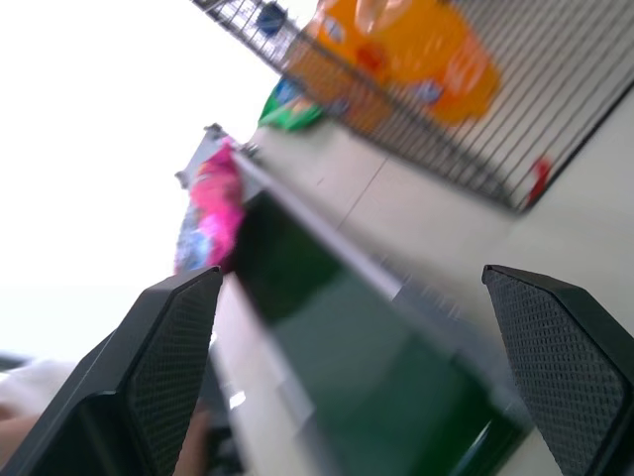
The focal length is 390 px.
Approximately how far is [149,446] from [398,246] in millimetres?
278

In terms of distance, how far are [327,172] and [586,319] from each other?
41.3cm

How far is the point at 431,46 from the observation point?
0.270 metres

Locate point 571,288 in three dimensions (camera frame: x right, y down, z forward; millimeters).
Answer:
(51, 10, 76)

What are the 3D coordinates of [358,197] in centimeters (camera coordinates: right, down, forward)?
(4.3, -4.3, 39.9)

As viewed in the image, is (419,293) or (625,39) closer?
(419,293)

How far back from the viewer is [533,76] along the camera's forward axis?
0.294 meters

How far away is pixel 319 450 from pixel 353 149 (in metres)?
0.328

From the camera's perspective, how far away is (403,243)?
0.318 metres

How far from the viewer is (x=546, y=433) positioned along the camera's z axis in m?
0.075

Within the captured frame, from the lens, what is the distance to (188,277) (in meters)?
0.086

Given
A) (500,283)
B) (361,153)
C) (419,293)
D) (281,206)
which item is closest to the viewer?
(500,283)

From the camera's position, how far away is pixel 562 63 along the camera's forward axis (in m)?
0.279

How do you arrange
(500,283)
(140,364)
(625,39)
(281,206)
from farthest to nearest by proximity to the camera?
(281,206), (625,39), (500,283), (140,364)

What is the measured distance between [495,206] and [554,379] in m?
0.215

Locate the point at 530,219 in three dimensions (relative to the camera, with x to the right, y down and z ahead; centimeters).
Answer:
(13.6, -1.3, 24.3)

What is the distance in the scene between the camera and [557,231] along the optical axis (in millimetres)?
227

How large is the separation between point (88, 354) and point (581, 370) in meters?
0.083

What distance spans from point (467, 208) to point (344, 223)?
14.1 centimetres

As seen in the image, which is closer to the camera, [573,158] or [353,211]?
[573,158]

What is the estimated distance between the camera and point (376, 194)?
37.8cm

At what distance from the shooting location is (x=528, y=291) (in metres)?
0.082

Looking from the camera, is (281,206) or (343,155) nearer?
(281,206)
